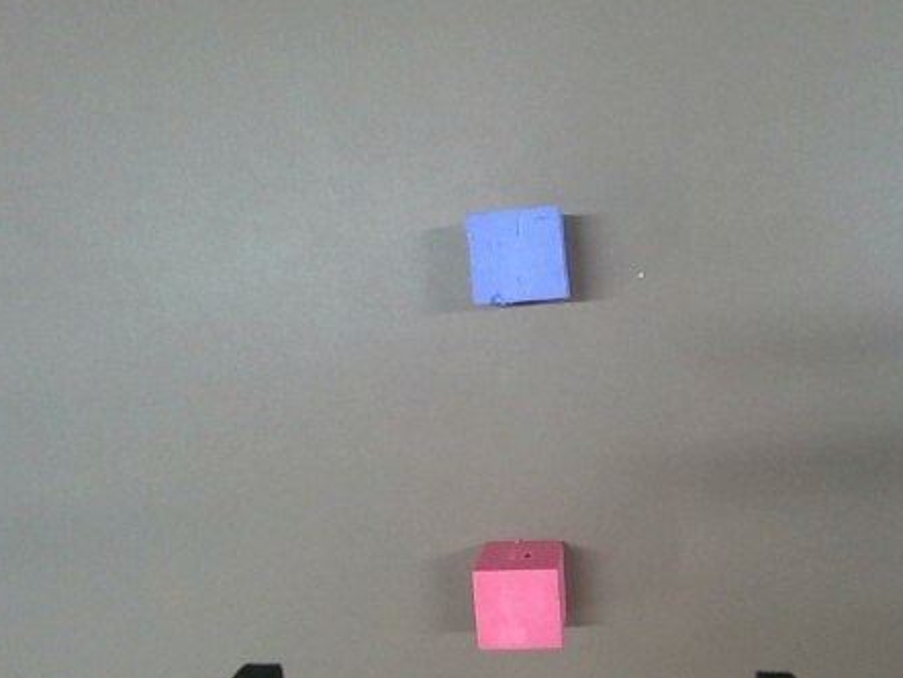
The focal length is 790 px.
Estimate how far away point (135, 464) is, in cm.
60.5
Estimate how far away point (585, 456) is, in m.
0.592
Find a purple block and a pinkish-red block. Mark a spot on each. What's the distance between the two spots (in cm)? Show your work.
Purple block: at (515, 246), depth ≈ 51.2 cm
Pinkish-red block: at (515, 572), depth ≈ 54.8 cm
Gap across the image ≈ 21.8 cm
Depth gap = 54.8 - 51.2 = 3.6 cm
Distance = √(gap across the image² + depth gap²) = √(21.8² + 3.6²) = 22.1 cm
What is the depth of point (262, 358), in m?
0.587
